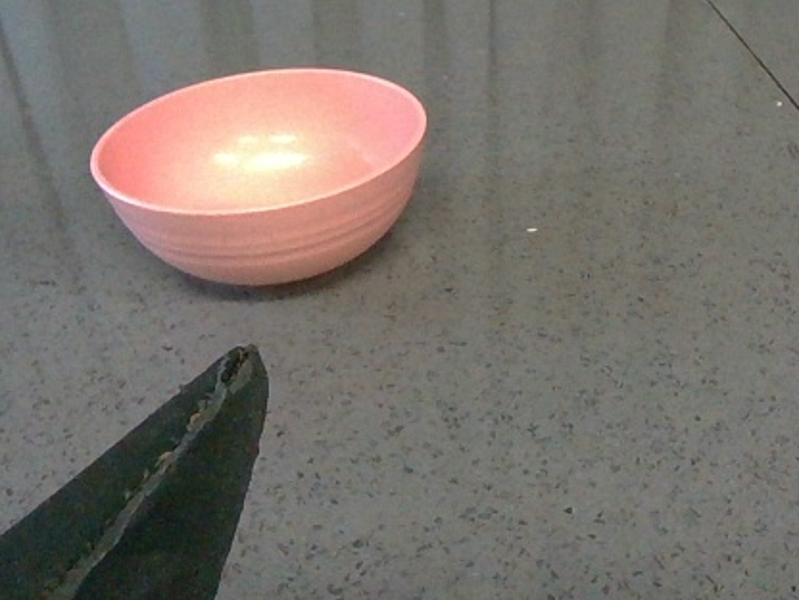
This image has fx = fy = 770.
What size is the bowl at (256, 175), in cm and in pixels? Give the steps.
True span ≈ 12.4 cm
Opposite edges: (95, 176), (415, 176)
Apparent span = 415 − 95 = 320 px
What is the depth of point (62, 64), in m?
0.562
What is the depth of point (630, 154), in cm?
42.2
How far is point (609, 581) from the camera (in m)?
0.206
